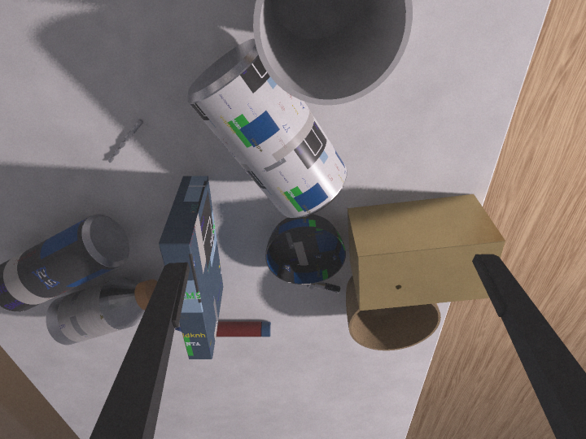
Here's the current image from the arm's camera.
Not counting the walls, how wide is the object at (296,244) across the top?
roughly 7.7 centimeters
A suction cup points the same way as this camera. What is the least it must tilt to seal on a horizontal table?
roughly 38°
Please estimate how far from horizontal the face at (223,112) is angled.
roughly 15°
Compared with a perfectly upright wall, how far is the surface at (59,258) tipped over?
roughly 53°
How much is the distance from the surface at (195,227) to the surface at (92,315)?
roughly 18.3 centimeters
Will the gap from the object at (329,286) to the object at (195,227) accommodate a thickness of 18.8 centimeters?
nope
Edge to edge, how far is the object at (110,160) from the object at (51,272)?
roughly 5.5 centimeters
